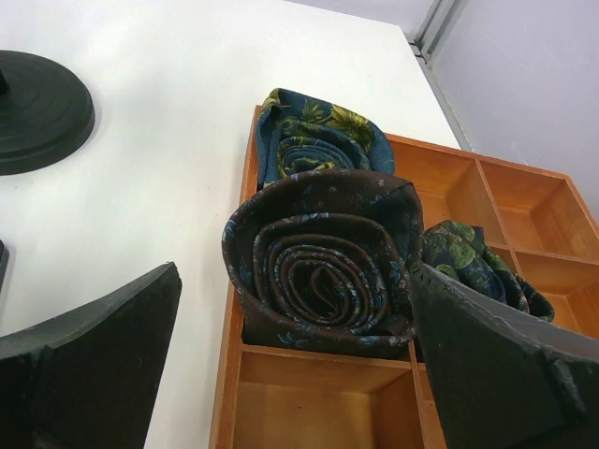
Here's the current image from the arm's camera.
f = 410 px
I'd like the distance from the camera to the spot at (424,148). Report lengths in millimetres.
305 millimetres

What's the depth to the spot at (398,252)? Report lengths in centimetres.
20.8 centimetres

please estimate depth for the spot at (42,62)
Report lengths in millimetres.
295 millimetres

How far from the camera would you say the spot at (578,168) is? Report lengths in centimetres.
33.8 centimetres

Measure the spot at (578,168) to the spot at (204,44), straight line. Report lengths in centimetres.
35.6 centimetres

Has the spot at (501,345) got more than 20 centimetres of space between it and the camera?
No

